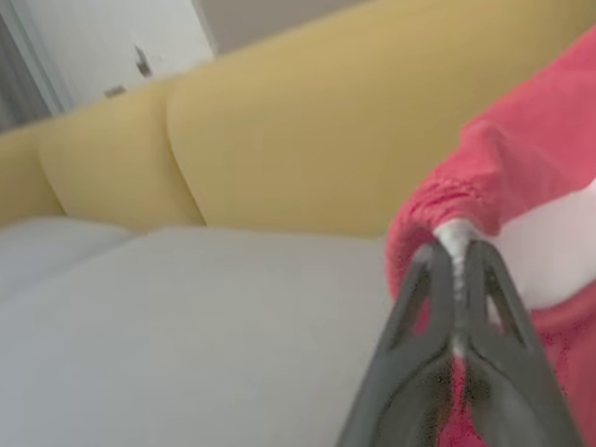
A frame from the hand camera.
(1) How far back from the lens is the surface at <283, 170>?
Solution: 1155 mm
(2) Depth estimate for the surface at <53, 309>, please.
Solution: 1104 mm
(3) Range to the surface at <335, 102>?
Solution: 936 mm
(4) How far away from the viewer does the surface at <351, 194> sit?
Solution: 1002 mm
